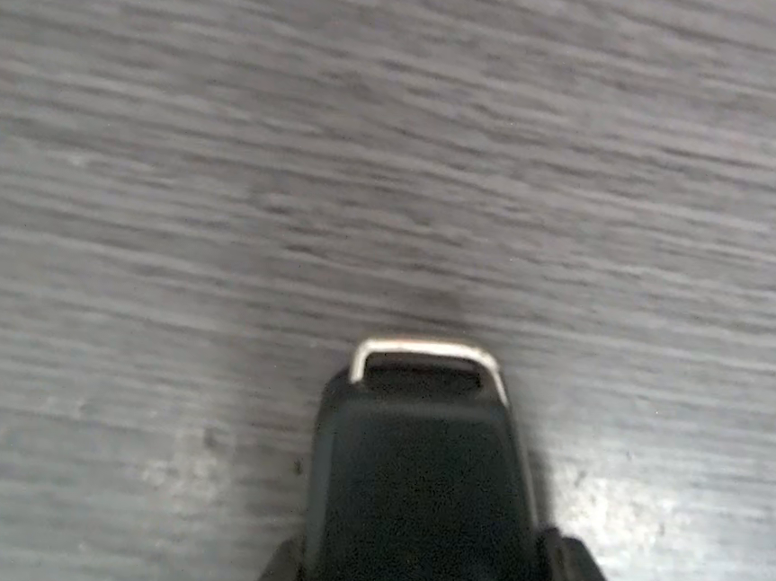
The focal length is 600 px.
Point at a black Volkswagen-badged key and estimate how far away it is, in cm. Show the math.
Pixel: (418, 549)
Endpoints: (304, 566), (538, 566)
Span in the image = 538 − 304 = 234 px
Physical span ≈ 2.9 cm
Depth = focal length × physical span / span in the image = 600 × 2.9 / 234 = 7.4 cm
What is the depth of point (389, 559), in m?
0.075
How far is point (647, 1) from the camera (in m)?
0.082
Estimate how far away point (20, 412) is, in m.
0.086
